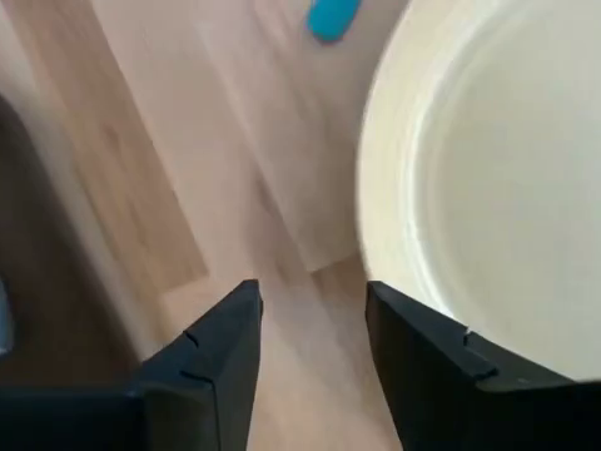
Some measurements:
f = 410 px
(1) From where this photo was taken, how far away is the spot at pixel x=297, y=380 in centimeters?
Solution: 19.7
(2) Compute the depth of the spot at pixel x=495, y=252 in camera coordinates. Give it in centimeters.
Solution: 18.5
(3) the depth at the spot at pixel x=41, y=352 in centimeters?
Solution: 20.4
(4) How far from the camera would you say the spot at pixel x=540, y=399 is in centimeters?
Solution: 4.6
